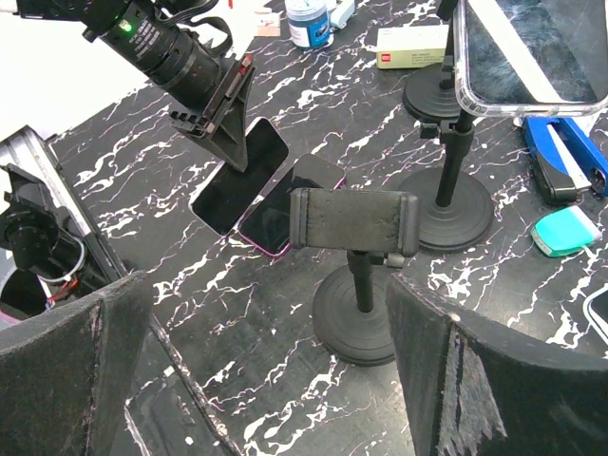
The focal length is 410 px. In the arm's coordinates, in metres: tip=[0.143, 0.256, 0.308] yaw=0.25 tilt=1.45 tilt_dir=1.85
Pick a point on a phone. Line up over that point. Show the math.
Phone: at (230, 189)
Where the gripper would land: (343, 414)
Error right in the image ≈ -0.111 m
Error up in the image ≈ 0.250 m
Image right, in the arm's axes = (cos(yaw), sin(yaw)) = (cos(0.25), sin(0.25)) = (0.969, 0.247)
Image up, in the arm's axes = (-sin(yaw), cos(yaw)) = (-0.247, 0.969)
Move = error right × image right + error up × image up = -0.111 × (0.969, 0.247) + 0.250 × (-0.247, 0.969) = (-0.169, 0.215) m
Target = tip + move = (0.143, 0.256) + (-0.169, 0.215) = (-0.026, 0.471) m
Distance to move = √((-0.169)² + 0.215²) = 0.273 m
Lined up before moving (within 0.02 m)? 0.273 ≥ 0.02, so no
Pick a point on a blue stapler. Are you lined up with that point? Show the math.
Blue stapler: at (574, 170)
Where the gripper would land: (343, 414)
Error right in the image ≈ 0.276 m
Error up in the image ≈ 0.229 m
Image right, in the arm's axes = (cos(yaw), sin(yaw)) = (cos(0.25), sin(0.25)) = (0.969, 0.247)
Image up, in the arm's axes = (-sin(yaw), cos(yaw)) = (-0.247, 0.969)
Move = error right × image right + error up × image up = 0.276 × (0.969, 0.247) + 0.229 × (-0.247, 0.969) = (0.211, 0.290) m
Target = tip + move = (0.143, 0.256) + (0.211, 0.290) = (0.354, 0.546) m
Distance to move = √(0.211² + 0.290²) = 0.359 m
Lined up (within 0.02 m)? 0.359 ≥ 0.02, so no
